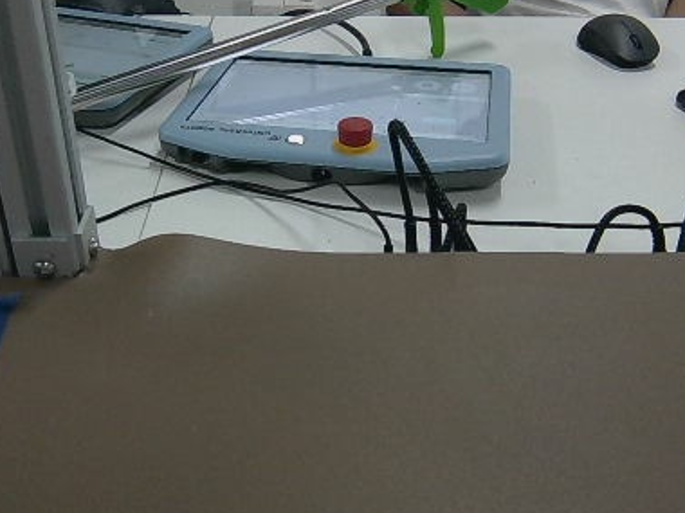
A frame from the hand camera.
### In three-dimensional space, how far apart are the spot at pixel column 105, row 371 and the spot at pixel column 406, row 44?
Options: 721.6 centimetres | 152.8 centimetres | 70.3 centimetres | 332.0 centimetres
70.3 centimetres

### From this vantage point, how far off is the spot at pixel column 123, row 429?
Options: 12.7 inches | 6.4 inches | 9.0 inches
12.7 inches

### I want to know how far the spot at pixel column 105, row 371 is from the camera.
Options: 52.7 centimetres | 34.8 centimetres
34.8 centimetres

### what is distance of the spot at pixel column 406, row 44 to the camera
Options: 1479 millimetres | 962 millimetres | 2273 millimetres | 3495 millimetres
962 millimetres

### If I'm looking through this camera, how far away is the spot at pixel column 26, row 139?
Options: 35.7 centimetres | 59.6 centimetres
35.7 centimetres

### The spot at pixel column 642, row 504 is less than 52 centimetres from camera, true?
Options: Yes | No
Yes

